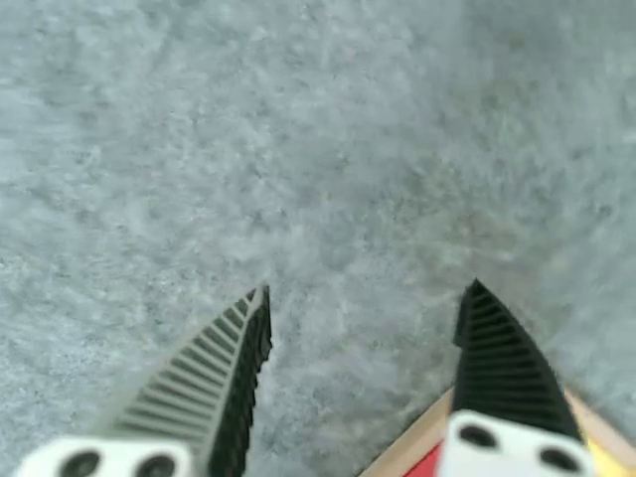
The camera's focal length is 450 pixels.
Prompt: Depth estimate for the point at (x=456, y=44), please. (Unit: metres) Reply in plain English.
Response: The point at (x=456, y=44) sits 0.162 metres from the camera.

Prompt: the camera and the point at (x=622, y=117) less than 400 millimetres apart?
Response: yes

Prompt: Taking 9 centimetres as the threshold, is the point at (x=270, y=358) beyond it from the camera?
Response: yes

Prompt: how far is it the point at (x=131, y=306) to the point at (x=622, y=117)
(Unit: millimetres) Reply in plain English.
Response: The estimated distance from the point at (x=622, y=117) to the point at (x=131, y=306) is 206 millimetres.

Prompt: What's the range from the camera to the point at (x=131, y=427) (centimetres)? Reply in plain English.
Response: The z-distance from the camera to the point at (x=131, y=427) is 7.8 centimetres.

